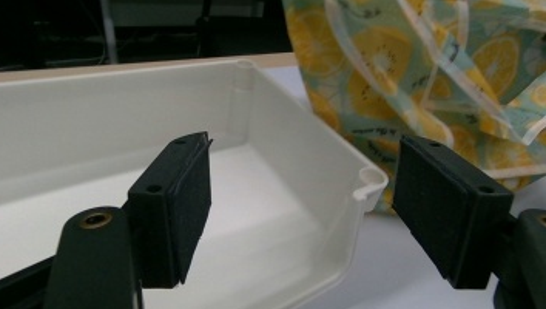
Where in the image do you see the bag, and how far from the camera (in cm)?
(448,57), 21.5 cm

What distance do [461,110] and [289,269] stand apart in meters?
0.168

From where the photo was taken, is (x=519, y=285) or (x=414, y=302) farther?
(x=414, y=302)

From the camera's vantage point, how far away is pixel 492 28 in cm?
23.8

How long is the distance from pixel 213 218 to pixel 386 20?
0.190 meters

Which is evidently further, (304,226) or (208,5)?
(208,5)

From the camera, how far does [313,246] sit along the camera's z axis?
26.2cm

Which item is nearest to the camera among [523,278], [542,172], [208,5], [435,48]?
[523,278]

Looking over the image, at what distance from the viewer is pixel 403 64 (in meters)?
0.215

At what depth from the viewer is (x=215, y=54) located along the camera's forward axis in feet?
3.612

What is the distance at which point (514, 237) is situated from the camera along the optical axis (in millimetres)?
69

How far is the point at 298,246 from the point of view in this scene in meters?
0.261

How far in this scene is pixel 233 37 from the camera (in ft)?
3.865

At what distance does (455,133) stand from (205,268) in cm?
20.6

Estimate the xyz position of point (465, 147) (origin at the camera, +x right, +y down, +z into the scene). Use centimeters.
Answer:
(14.6, -0.5, 25.0)

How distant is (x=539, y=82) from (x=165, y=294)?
32.9 cm

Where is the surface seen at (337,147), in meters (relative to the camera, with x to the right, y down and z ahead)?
(0.047, -0.005, 0.245)

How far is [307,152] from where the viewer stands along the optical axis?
27.5 centimetres
